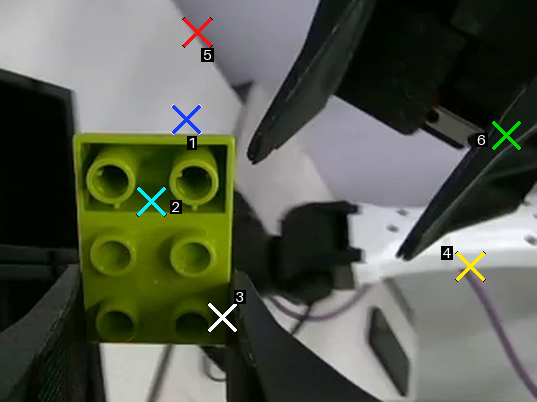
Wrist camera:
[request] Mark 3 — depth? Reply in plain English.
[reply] The z-distance from the camera to mark 3 is 13.8 cm.
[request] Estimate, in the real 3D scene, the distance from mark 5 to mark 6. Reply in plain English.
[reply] Taking depth into account, mark 5 and mark 6 are 62.4 cm apart.
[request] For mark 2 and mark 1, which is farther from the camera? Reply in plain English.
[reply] Of mark 2 and mark 1, the camera is farther from mark 1.
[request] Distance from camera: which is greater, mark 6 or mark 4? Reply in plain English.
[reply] Measured from the camera, the farther of mark 6 and mark 4 is mark 4.
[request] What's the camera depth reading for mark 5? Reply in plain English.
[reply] The z-distance from the camera to mark 5 is 79.5 cm.
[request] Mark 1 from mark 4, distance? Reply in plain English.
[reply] The real-world distance between mark 1 and mark 4 is approximately 32.1 cm.
